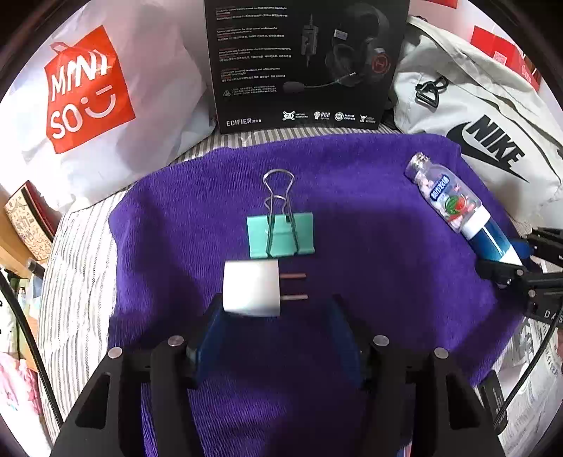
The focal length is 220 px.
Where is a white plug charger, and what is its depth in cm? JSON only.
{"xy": [251, 294], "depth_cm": 10.2}
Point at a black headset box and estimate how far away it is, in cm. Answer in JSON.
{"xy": [303, 63], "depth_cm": 16.1}
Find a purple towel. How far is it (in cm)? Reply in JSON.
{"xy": [369, 246], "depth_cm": 14.4}
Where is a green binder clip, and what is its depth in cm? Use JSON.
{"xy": [279, 239], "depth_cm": 13.4}
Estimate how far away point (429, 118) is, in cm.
19.3
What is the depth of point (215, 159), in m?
0.144
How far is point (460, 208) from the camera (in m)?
0.139
